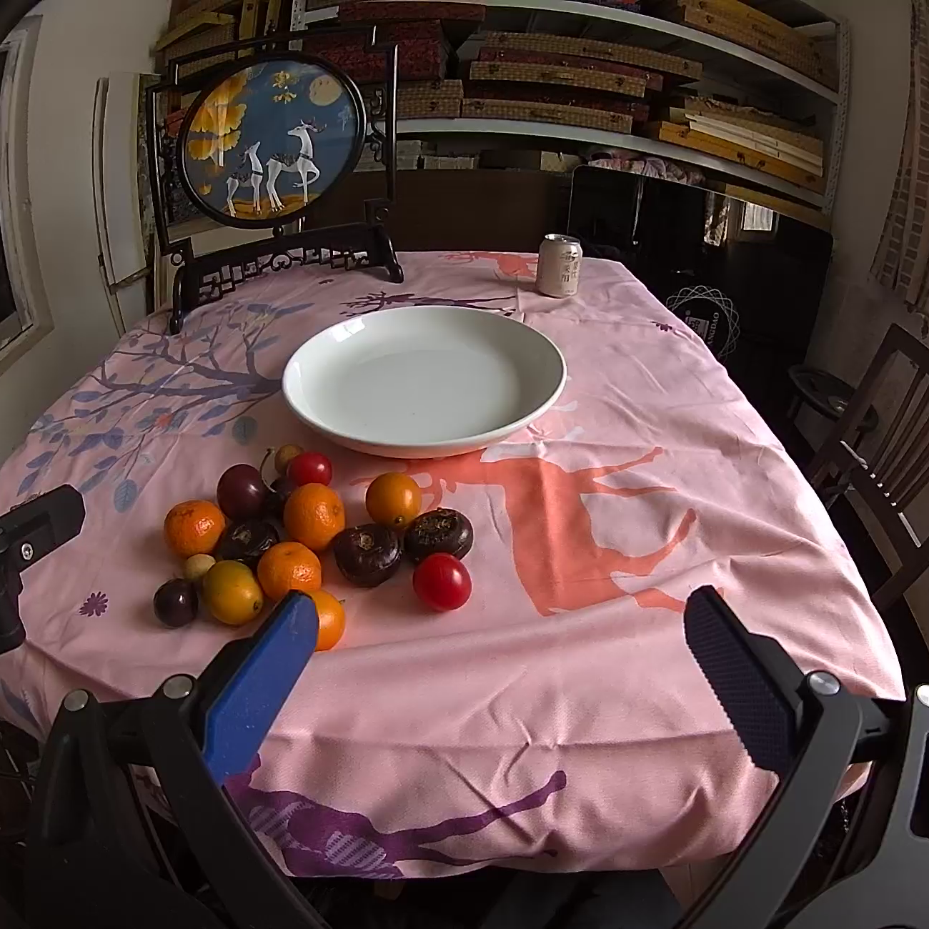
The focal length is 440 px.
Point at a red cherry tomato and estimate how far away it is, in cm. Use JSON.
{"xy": [444, 585], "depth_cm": 22.6}
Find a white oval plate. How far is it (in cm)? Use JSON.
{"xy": [404, 381], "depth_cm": 40.0}
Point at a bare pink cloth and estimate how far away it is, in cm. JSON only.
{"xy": [547, 724], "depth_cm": 18.1}
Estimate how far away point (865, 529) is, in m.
1.068
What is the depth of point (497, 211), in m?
1.173
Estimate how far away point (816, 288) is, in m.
1.168
